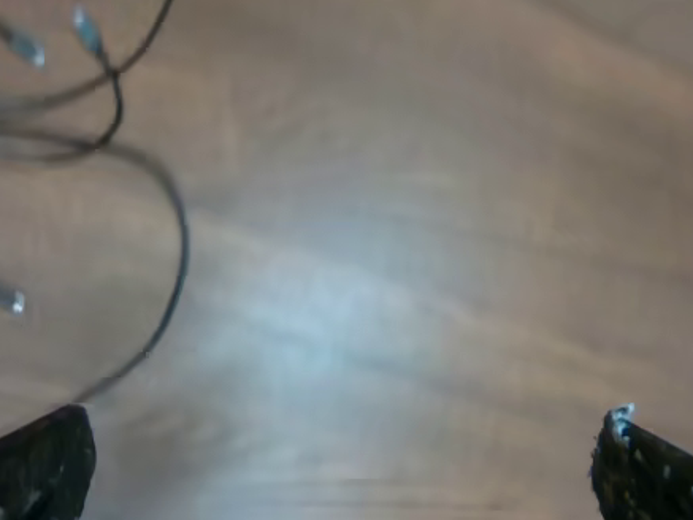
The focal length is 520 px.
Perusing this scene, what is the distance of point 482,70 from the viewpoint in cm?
55.0

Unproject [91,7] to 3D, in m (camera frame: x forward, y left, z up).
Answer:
(0.448, 0.224, 0.222)

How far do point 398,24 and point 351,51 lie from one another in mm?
65

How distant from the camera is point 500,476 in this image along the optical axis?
47.7 centimetres

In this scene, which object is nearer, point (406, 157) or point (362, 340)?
point (362, 340)

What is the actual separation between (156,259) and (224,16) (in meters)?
0.237

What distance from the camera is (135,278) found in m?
0.421

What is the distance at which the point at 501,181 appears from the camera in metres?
0.532

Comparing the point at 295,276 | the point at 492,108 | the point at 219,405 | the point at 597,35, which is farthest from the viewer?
the point at 597,35

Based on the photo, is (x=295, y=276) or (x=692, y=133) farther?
(x=692, y=133)

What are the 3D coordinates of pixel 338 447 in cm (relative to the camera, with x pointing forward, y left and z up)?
(44.2, 0.7, -16.1)

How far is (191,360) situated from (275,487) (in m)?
0.125

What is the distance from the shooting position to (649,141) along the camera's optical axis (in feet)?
1.957

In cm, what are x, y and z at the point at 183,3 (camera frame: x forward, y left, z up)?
(47.2, 15.0, 23.6)

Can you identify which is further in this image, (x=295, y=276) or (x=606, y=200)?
(x=606, y=200)

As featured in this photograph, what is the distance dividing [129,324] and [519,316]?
1.179ft

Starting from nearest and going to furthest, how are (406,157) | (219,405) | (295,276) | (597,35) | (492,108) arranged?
(219,405) < (295,276) < (406,157) < (492,108) < (597,35)

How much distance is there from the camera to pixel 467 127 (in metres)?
0.532

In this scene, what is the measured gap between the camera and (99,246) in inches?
16.45

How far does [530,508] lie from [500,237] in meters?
0.260

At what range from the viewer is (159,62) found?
45.7 cm

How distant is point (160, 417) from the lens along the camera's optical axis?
0.409m

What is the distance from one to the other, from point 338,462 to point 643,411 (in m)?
0.330
